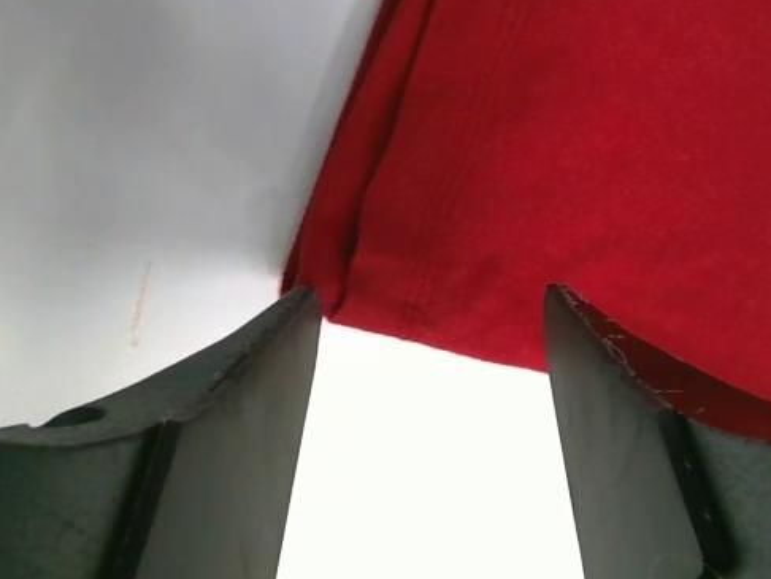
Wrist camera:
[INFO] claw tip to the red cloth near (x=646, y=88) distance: 0.083 m
